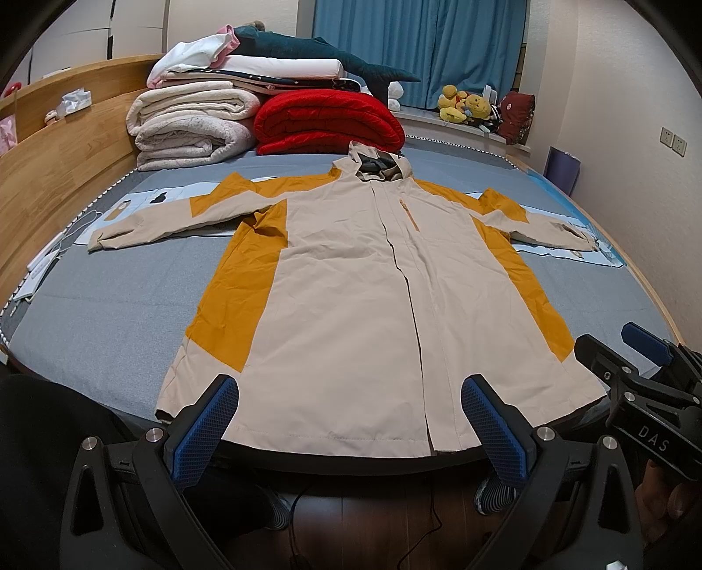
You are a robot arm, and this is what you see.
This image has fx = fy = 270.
Distance from the folded blankets seen at 193,127 to the jacket seen at 351,298?
Approximately 92.0 centimeters.
Tell me the distance from the viewpoint to the folded blankets seen at 193,127.
72.3 centimeters from the camera.
What distance is the point at 377,108 from the camera at?
Somewhere near 78.3 centimeters.
How far into the scene is the point at 386,216, counting from the camera?
Depth: 57.3 centimeters.
From the camera, how far is the jacket seen at 351,298?
38.6 centimeters, roughly.
